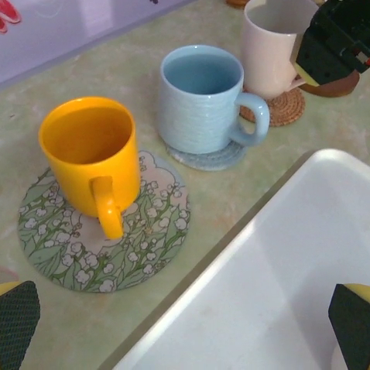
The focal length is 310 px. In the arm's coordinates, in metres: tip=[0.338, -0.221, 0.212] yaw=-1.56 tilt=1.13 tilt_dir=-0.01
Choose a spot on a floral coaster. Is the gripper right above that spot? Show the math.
Floral coaster: pixel (141, 247)
Where the gripper would land: (175, 353)
Offset right in the picture ≈ -0.037 m
Offset up in the picture ≈ 0.094 m
Picture right, in the arm's axes = (cos(yaw), sin(yaw)) = (cos(-1.56), sin(-1.56)) = (0.011, -1.000)
Picture up, in the arm's axes = (-sin(yaw), cos(yaw)) = (1.000, 0.011)
Move = offset right × picture right + offset up × picture up = -0.037 × (0.011, -1.000) + 0.094 × (1.000, 0.011) = (0.094, 0.038) m
Target = tip + move = (0.338, -0.221) + (0.094, 0.038) = (0.432, -0.183) m
Length of the move = √(0.094² + 0.038²) = 0.101 m
Lined up (within 0.02 m)? 0.101 ≥ 0.02, so no
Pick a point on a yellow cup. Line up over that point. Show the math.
Yellow cup: pixel (91, 153)
Where the gripper would land: (175, 353)
Offset right in the picture ≈ -0.097 m
Offset up in the picture ≈ 0.188 m
Picture right, in the arm's axes = (cos(yaw), sin(yaw)) = (cos(-1.56), sin(-1.56)) = (0.011, -1.000)
Picture up, in the arm's axes = (-sin(yaw), cos(yaw)) = (1.000, 0.011)
Move = offset right × picture right + offset up × picture up = -0.097 × (0.011, -1.000) + 0.188 × (1.000, 0.011) = (0.187, 0.099) m
Target = tip + move = (0.338, -0.221) + (0.187, 0.099) = (0.525, -0.122) m
Length of the move = √(0.187² + 0.099²) = 0.212 m
Lined up already (within 0.02 m)? 0.212 ≥ 0.02, so no
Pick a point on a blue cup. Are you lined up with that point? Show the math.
Blue cup: pixel (198, 96)
Where the gripper would land: (175, 353)
Offset right in the picture ≈ 0.016 m
Offset up in the picture ≈ 0.215 m
Picture right, in the arm's axes = (cos(yaw), sin(yaw)) = (cos(-1.56), sin(-1.56)) = (0.011, -1.000)
Picture up, in the arm's axes = (-sin(yaw), cos(yaw)) = (1.000, 0.011)
Move = offset right × picture right + offset up × picture up = 0.016 × (0.011, -1.000) + 0.215 × (1.000, 0.011) = (0.215, -0.014) m
Target = tip + move = (0.338, -0.221) + (0.215, -0.014) = (0.553, -0.235) m
Length of the move = √(0.215² + (-0.014)²) = 0.215 m
Lined up (within 0.02 m)? 0.215 ≥ 0.02, so no
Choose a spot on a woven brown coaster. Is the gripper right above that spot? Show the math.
Woven brown coaster: pixel (284, 110)
Where the gripper would land: (175, 353)
Offset right in the picture ≈ 0.142 m
Offset up in the picture ≈ 0.294 m
Picture right, in the arm's axes = (cos(yaw), sin(yaw)) = (cos(-1.56), sin(-1.56)) = (0.011, -1.000)
Picture up, in the arm's axes = (-sin(yaw), cos(yaw)) = (1.000, 0.011)
Move = offset right × picture right + offset up × picture up = 0.142 × (0.011, -1.000) + 0.294 × (1.000, 0.011) = (0.296, -0.139) m
Target = tip + move = (0.338, -0.221) + (0.296, -0.139) = (0.634, -0.360) m
Length of the move = √(0.296² + (-0.139)²) = 0.327 m
Lined up (within 0.02 m)? 0.327 ≥ 0.02, so no
